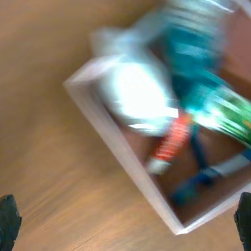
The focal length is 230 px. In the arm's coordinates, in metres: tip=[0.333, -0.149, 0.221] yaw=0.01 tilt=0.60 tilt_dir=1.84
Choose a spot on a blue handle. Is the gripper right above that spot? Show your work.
Blue handle: pixel (202, 177)
Where the gripper would land: (156, 169)
Error right in the picture ≈ 0.062 m
Error up in the picture ≈ -0.009 m
Picture right, in the arm's axes = (cos(yaw), sin(yaw)) = (cos(0.01), sin(0.01)) = (1.000, 0.010)
Picture up, in the arm's axes = (-sin(yaw), cos(yaw)) = (-0.010, 1.000)
Move = error right × picture right + error up × picture up = 0.062 × (1.000, 0.010) + (-0.009) × (-0.010, 1.000) = (0.062, -0.008) m
Goal = tip + move = (0.333, -0.149) + (0.062, -0.008) = (0.395, -0.157) m
Length of the move = √(0.062² + (-0.008)²) = 0.063 m
Lined up (within 0.02 m)? 0.063 ≥ 0.02, so no
